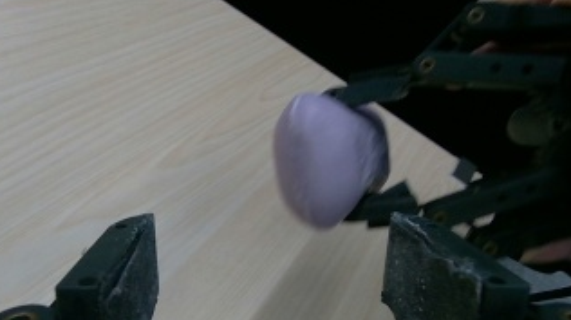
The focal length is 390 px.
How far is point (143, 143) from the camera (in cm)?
30.5
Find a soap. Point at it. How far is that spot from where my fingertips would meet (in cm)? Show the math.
Where the fingertips would meet: pixel (275, 237), depth ≈ 11.4 cm
Soap: pixel (327, 161), depth ≈ 14.8 cm
Forward = object depth − fingertip depth = 14.8 − 11.4 = 3.4 cm
Right of the fingertips ≈ 2.3 cm
Down from the fingertips ≈ -2.6 cm
Distance = √(forward² + right² + down²) = √(3.4² + 2.3² + (-2.6)²) = 4.9 cm
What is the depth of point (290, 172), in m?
0.149
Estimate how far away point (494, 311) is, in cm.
6.6
